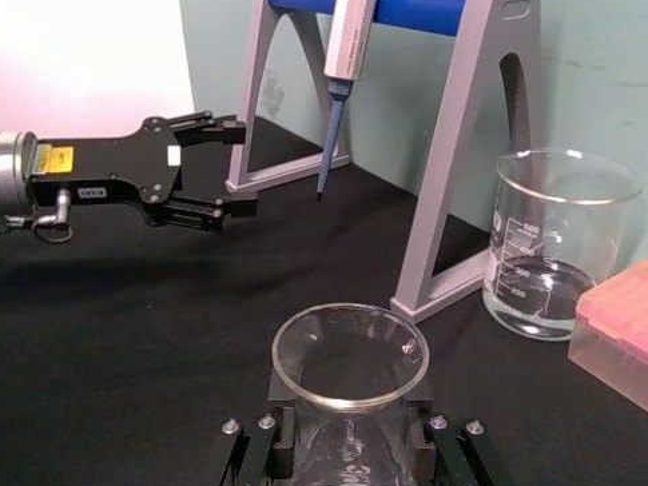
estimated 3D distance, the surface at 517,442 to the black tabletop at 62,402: 11.2 inches
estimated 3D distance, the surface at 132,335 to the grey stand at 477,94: 11.8 inches
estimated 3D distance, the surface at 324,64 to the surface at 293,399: 20.3 inches
